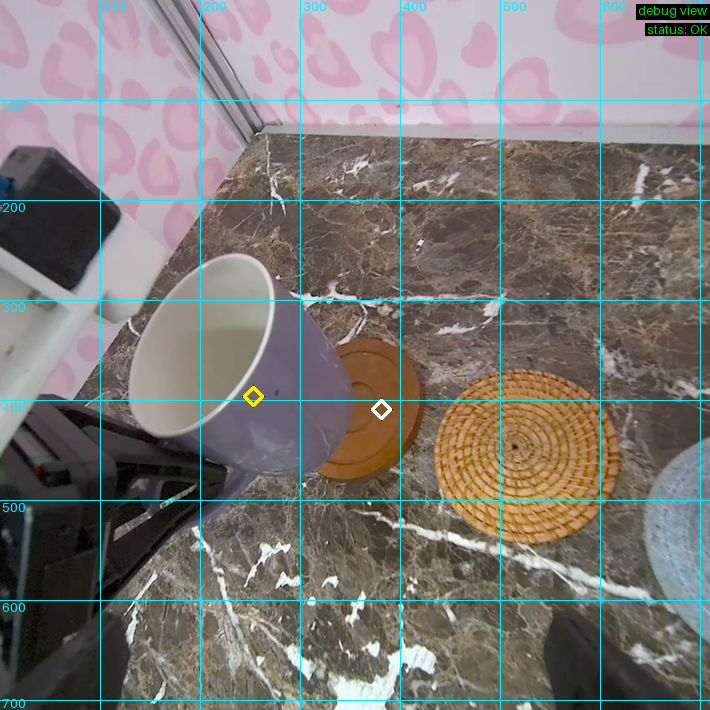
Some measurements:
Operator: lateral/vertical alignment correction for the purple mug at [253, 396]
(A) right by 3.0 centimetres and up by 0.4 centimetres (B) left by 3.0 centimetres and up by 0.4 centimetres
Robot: B
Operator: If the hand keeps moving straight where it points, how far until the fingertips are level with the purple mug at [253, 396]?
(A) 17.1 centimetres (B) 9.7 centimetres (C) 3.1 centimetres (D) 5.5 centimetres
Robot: B
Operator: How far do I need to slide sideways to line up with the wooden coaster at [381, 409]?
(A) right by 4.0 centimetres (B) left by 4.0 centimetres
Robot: A
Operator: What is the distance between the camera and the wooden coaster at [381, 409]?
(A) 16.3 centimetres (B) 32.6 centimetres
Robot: B
